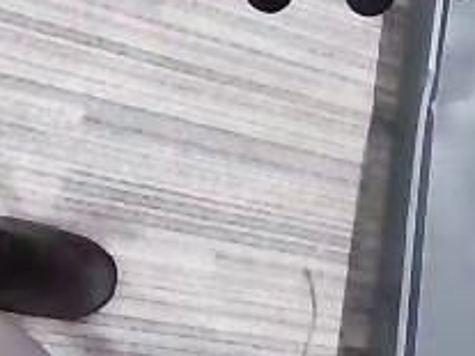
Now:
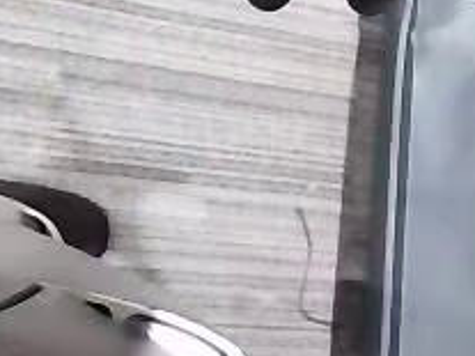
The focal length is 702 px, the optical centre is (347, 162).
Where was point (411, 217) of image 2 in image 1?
[426, 281]
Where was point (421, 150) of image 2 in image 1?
[438, 215]
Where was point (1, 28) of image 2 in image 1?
[30, 68]
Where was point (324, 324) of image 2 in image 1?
out of view
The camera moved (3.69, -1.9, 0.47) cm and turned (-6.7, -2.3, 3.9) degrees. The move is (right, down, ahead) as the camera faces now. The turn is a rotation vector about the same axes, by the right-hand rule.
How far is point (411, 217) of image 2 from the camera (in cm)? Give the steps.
Match in image 1: (426, 281)
Lens distortion: small
Without the rotation = (426, 281) rotated by (6.7, 2.3, -3.9) degrees = (459, 192)
Disparity in x = 459 - 411 = 48 px
Pixels from centre = 459 - 347 = 112 px
Depth = (focal length × move right - pixels from centre × move ahead) / disparity = (702 × 3.69 - 112 × 0.47) / 48 = (2590.38 - 52.64) / 48 = 2537.74 / 48 = 52.9 cm
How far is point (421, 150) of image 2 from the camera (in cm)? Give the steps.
Match in image 1: (438, 215)
Lens distortion: small
Without the rotation = (438, 215) rotated by (6.7, 2.3, -3.9) degrees = (467, 126)
Disparity in x = 467 - 421 = 46 px
Pixels from centre = 467 - 347 = 120 px
Depth = (focal length × move right - pixels from centre × move ahead) / disparity = (702 × 3.69 - 120 × 0.47) / 46 = (2590.38 - 56.4) / 46 = 2533.98 / 46 = 55.1 cm
